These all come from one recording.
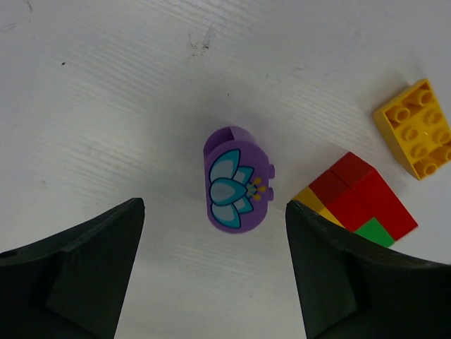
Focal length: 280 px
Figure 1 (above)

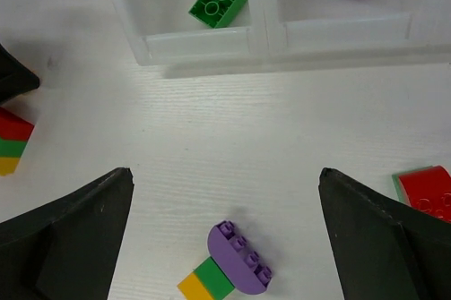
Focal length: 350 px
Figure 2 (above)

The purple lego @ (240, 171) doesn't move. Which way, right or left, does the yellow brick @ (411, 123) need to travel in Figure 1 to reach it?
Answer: left
